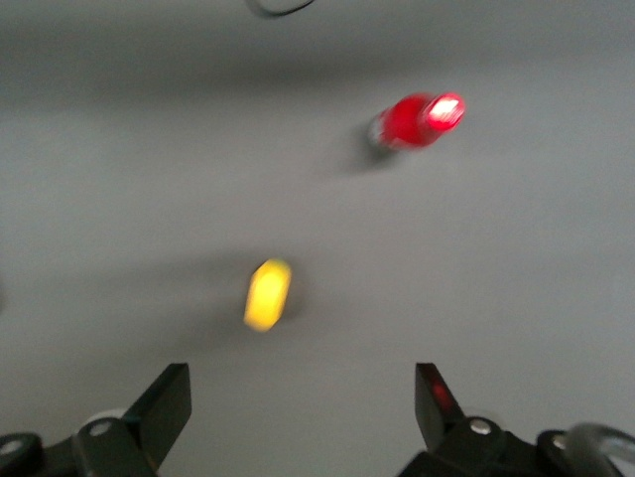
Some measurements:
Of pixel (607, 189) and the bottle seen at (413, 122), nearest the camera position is the bottle seen at (413, 122).
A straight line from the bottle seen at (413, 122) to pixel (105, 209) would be 35.2 centimetres long.
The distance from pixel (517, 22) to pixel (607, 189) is 23.6 centimetres.
